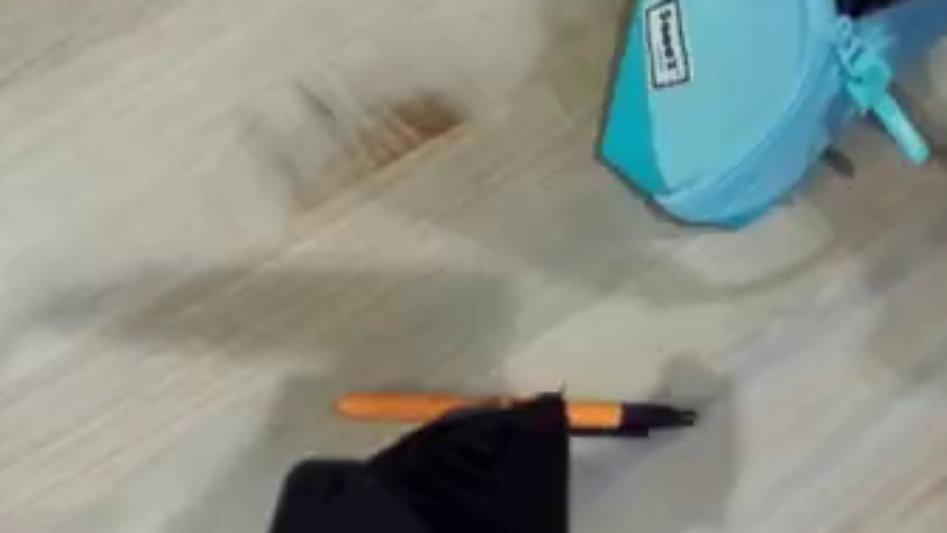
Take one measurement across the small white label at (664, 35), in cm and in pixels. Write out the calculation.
True span ≈ 3.4 cm
Edge pixels: (659, 5), (673, 86)
Span in pixels = √((673 - 659)² + (86 - 5)²) = 82 px
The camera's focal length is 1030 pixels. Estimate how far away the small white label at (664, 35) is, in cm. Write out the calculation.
Distance from the camera = focal length × true span / span in pixels = 1030 × 3.4 / 82 = 42.7 cm
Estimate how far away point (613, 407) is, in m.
0.424
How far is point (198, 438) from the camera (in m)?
0.388
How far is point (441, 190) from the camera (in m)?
0.413
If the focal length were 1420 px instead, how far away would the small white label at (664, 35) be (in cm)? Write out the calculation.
Distance from the camera = focal length × true span / span in pixels = 1420 × 3.4 / 82 = 58.9 cm
